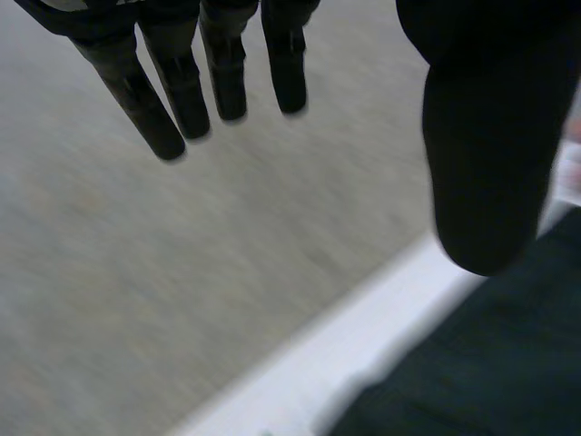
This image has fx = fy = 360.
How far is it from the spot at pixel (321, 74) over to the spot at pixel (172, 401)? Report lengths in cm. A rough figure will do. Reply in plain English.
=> I get 65 centimeters.
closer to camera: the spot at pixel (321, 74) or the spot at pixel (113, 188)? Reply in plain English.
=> The spot at pixel (113, 188), I think.
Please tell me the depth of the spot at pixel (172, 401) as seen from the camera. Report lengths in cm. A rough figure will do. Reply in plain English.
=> Around 61 centimeters.
